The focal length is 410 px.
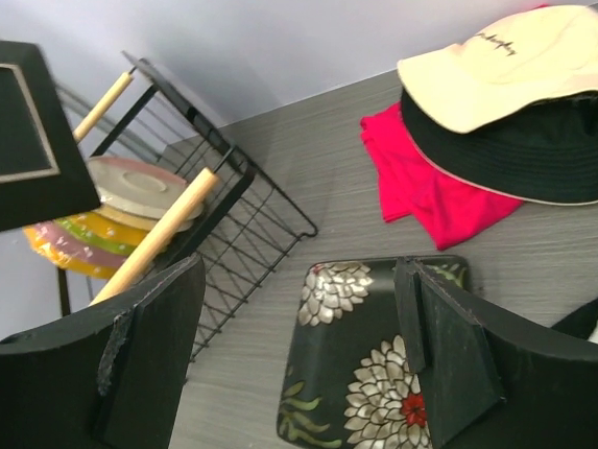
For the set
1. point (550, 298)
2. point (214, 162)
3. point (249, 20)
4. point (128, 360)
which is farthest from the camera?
point (214, 162)

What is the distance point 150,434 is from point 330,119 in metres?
0.577

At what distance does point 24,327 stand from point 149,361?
81.8 centimetres

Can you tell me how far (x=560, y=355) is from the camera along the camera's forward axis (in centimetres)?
6.1

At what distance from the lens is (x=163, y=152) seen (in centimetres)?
92.8

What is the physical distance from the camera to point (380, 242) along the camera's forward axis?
47.4 centimetres

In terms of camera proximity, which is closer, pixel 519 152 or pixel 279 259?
pixel 519 152

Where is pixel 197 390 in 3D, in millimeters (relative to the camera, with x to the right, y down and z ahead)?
(-132, 216, 535)

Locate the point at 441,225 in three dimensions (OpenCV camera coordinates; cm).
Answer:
(14.7, 0.1, 41.7)

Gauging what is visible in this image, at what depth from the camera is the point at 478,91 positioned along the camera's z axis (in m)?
0.432

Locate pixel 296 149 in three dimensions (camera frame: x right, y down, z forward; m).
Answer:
(-0.003, -0.118, 0.646)

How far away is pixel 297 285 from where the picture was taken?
1.693 ft

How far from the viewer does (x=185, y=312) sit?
0.129 metres

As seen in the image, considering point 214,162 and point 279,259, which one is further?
point 214,162

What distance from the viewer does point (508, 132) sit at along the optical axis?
0.402 meters

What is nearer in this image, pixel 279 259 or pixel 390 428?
pixel 390 428

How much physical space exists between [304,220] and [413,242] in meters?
0.168

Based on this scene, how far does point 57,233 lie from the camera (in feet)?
1.944

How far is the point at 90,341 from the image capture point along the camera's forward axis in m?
0.076

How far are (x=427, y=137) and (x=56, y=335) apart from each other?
45.2 centimetres

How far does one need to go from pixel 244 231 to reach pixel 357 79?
0.968 feet

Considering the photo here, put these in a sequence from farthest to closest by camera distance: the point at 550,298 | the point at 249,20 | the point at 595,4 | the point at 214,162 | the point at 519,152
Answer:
the point at 214,162
the point at 249,20
the point at 595,4
the point at 519,152
the point at 550,298

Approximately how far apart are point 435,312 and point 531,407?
48 mm
